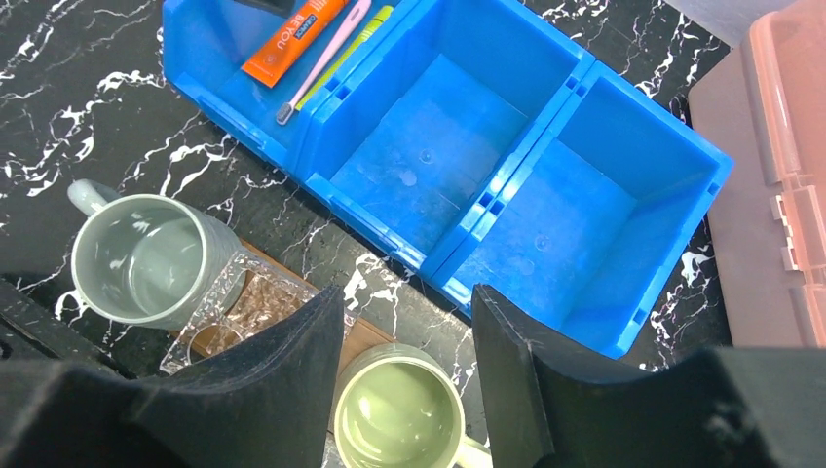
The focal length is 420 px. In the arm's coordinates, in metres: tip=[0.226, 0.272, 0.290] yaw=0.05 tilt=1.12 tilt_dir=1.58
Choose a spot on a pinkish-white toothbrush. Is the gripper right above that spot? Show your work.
Pinkish-white toothbrush: at (348, 29)
Spot straight below the gripper: (376, 323)
Gap right in the picture ~ -0.035 m
Gap up in the picture ~ 0.314 m
Picture right, in the arm's axes = (cos(yaw), sin(yaw)) = (cos(0.05), sin(0.05)) = (0.999, 0.050)
Picture up, in the arm's axes = (-sin(yaw), cos(yaw)) = (-0.050, 0.999)
Move = gap right * picture right + gap up * picture up = -0.035 * (0.999, 0.050) + 0.314 * (-0.050, 0.999) = (-0.051, 0.312) m
Goal = tip + move = (0.226, 0.272) + (-0.051, 0.312) = (0.175, 0.584) m
Distance to move = sqrt((-0.051)**2 + 0.312**2) = 0.316 m
Lined up (within 0.02 m)? 0.316 >= 0.02, so no
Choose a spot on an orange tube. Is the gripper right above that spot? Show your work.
Orange tube: at (277, 56)
Spot straight below the gripper: (376, 323)
Gap right in the picture ~ -0.107 m
Gap up in the picture ~ 0.270 m
Picture right, in the arm's axes = (cos(yaw), sin(yaw)) = (cos(0.05), sin(0.05)) = (0.999, 0.050)
Picture up, in the arm's axes = (-sin(yaw), cos(yaw)) = (-0.050, 0.999)
Move = gap right * picture right + gap up * picture up = -0.107 * (0.999, 0.050) + 0.270 * (-0.050, 0.999) = (-0.120, 0.264) m
Goal = tip + move = (0.226, 0.272) + (-0.120, 0.264) = (0.106, 0.536) m
Distance to move = sqrt((-0.120)**2 + 0.264**2) = 0.290 m
Lined up (within 0.02 m)? 0.290 >= 0.02, so no
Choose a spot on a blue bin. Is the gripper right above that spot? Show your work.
Blue bin: at (575, 244)
Spot straight below the gripper: (376, 323)
Gap right in the picture ~ 0.210 m
Gap up in the picture ~ 0.082 m
Picture right, in the arm's axes = (cos(yaw), sin(yaw)) = (cos(0.05), sin(0.05)) = (0.999, 0.050)
Picture up, in the arm's axes = (-sin(yaw), cos(yaw)) = (-0.050, 0.999)
Move = gap right * picture right + gap up * picture up = 0.210 * (0.999, 0.050) + 0.082 * (-0.050, 0.999) = (0.206, 0.092) m
Goal = tip + move = (0.226, 0.272) + (0.206, 0.092) = (0.432, 0.364) m
Distance to move = sqrt(0.206**2 + 0.092**2) = 0.226 m
Lined up (within 0.02 m)? 0.226 >= 0.02, so no
